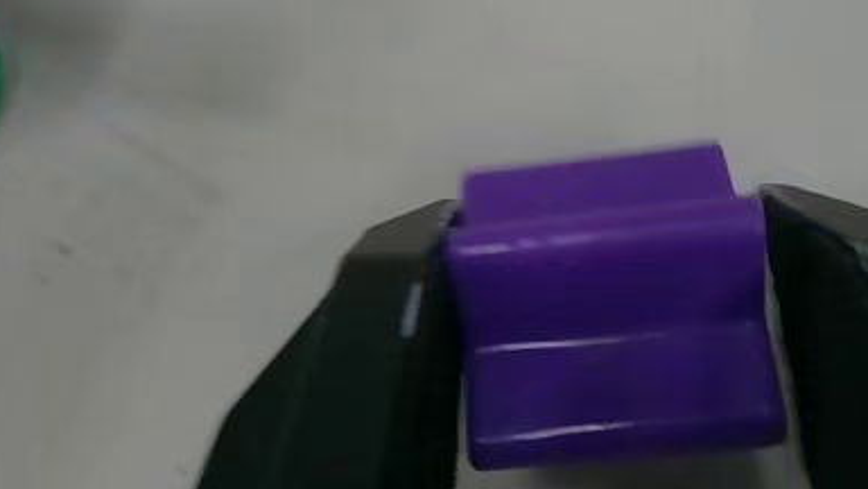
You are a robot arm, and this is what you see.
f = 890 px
> What's the distance to the purple block from the camera position?
8.6cm
> Measure the width of the purple block from the image.
3.0cm
